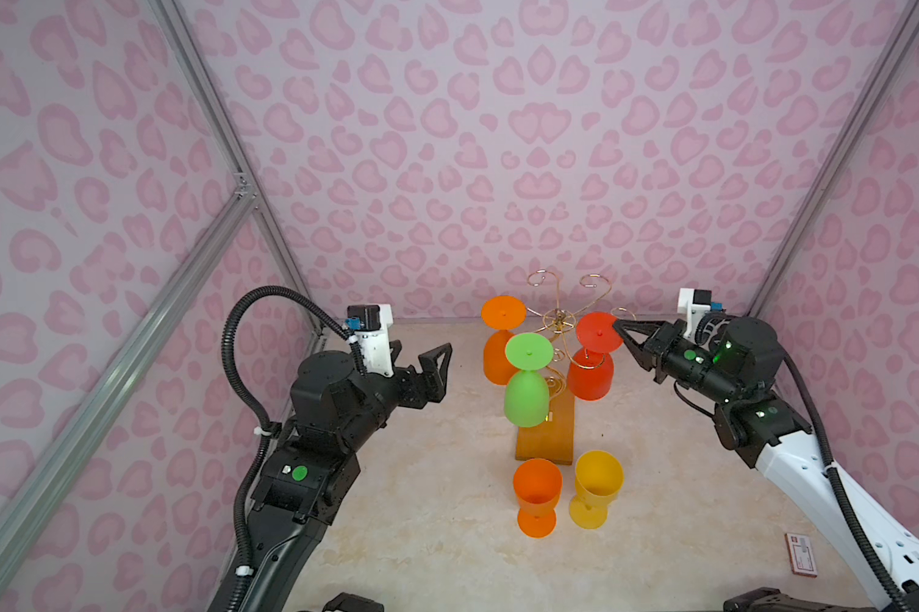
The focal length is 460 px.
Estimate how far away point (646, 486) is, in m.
0.93
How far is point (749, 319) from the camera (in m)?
0.57
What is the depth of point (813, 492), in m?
0.49
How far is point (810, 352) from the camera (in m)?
1.04
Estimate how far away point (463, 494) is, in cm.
92.3
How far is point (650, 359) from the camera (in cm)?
64.2
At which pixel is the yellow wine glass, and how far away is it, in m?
(598, 478), 0.835 m
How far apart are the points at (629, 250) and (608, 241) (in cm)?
6.4
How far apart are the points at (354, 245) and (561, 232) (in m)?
0.49
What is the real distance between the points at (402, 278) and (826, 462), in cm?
96.1
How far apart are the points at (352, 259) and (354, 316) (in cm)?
63.5
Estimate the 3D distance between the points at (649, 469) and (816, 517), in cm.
46.8
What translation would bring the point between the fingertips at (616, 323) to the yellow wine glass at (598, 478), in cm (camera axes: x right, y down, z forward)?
-0.5, 27.4, 12.5
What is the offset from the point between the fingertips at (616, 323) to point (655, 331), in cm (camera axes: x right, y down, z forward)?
4.8, 1.5, -3.7
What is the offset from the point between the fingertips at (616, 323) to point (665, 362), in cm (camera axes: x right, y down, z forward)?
5.4, 6.0, -6.4
